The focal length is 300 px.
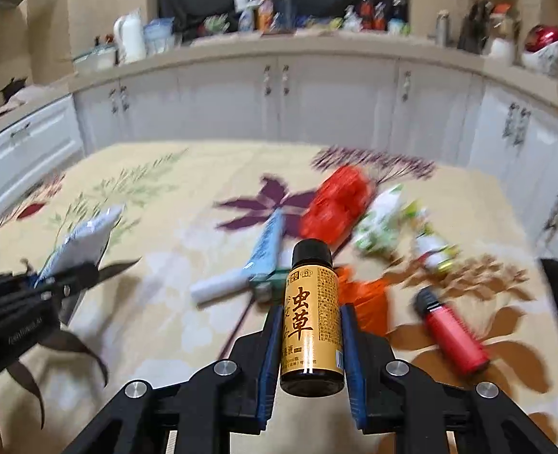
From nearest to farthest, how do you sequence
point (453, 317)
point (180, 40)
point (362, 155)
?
point (453, 317)
point (362, 155)
point (180, 40)

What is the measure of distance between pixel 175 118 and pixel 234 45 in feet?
1.394

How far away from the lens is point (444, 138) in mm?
1006

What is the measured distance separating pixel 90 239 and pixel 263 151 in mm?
302

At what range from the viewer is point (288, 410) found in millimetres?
145

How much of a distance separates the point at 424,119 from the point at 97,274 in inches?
44.89

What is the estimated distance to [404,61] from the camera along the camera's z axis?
0.873 m

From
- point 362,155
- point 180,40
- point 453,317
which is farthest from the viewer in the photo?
point 180,40

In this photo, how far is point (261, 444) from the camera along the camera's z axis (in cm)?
12.8

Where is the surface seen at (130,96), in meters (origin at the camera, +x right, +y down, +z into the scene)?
(-0.717, -0.612, 1.176)

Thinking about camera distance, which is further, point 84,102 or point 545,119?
point 84,102

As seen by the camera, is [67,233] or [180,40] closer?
[67,233]

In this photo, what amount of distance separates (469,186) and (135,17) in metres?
1.661

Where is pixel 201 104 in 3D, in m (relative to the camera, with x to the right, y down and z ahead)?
(-0.335, -0.514, 1.146)

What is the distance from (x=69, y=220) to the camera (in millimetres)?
330

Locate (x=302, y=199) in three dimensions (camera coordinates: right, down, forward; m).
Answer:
(0.025, -0.029, 0.320)

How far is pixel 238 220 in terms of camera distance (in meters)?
0.295

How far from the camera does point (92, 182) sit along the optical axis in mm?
423

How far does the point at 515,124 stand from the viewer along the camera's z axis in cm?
62.4

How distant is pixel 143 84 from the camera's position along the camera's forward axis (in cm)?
113.3

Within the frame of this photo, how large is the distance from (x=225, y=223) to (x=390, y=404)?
9.86 inches

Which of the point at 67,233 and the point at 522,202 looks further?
the point at 522,202

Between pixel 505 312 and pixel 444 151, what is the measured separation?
1065 mm
